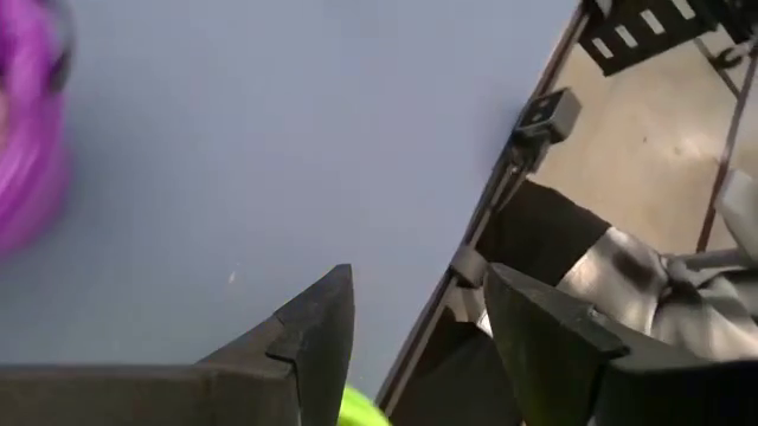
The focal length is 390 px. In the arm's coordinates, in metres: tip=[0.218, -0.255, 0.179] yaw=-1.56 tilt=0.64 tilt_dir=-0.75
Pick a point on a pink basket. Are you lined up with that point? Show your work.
Pink basket: at (43, 182)
Going straight down, the gripper lands at: (280, 266)
Error right in the picture ≈ -0.119 m
Error up in the picture ≈ 0.040 m
Picture right, in the arm's axes = (cos(yaw), sin(yaw)) = (cos(-1.56), sin(-1.56)) = (0.011, -1.000)
Picture up, in the arm's axes = (-sin(yaw), cos(yaw)) = (1.000, 0.011)
Move = error right × picture right + error up × picture up = -0.119 × (0.011, -1.000) + 0.040 × (1.000, 0.011) = (0.039, 0.119) m
New position = tip + move = (0.218, -0.255) + (0.039, 0.119) = (0.257, -0.136) m
Length of the move = √(0.039² + 0.119²) = 0.125 m
Lined up (within 0.02 m)? 0.125 ≥ 0.02, so no
